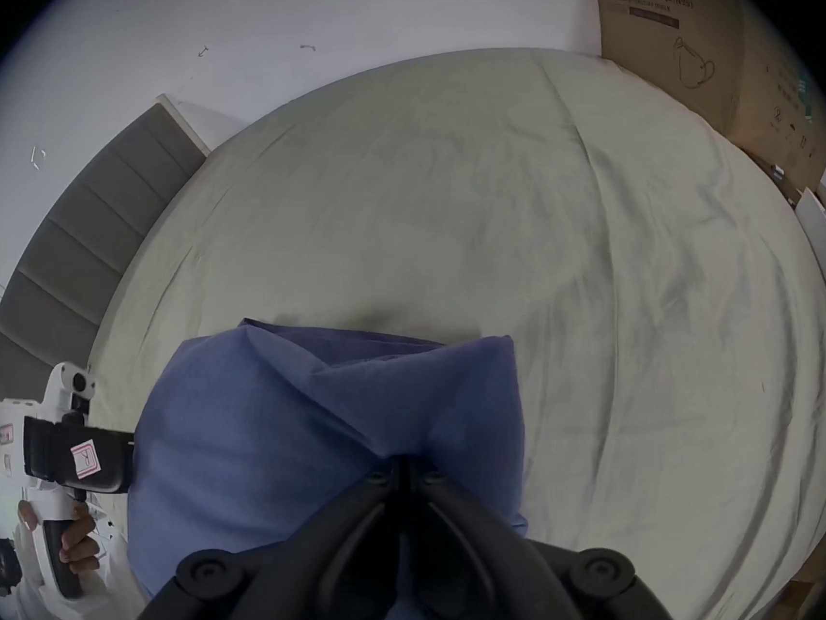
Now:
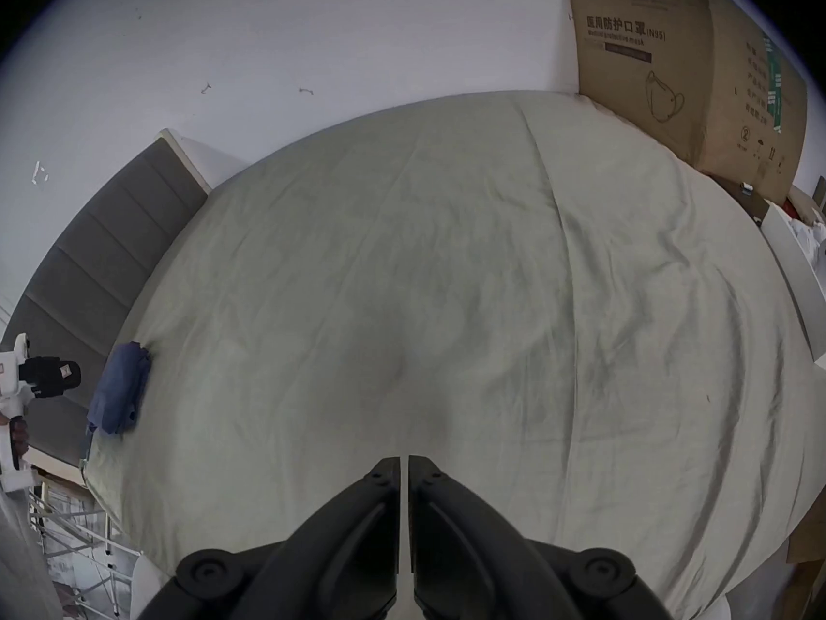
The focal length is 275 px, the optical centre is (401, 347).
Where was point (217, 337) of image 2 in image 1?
[187, 291]
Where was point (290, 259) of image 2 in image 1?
[268, 203]
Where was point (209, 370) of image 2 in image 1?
[176, 327]
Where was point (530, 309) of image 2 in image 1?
[552, 245]
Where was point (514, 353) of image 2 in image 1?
[532, 300]
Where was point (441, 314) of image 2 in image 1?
[433, 248]
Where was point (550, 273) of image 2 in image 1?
[577, 207]
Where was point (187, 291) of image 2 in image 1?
[170, 249]
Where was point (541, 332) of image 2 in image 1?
[569, 274]
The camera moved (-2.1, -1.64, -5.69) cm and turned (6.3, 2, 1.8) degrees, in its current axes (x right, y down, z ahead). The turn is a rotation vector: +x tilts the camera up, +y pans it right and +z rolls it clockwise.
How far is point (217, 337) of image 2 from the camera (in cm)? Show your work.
In image 1: (187, 291)
Lens distortion: too large to triangulate
Depth ≈ 31.0 cm
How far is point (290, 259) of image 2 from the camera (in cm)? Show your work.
In image 1: (268, 203)
Lens distortion: too large to triangulate
Depth ≈ 33.9 cm
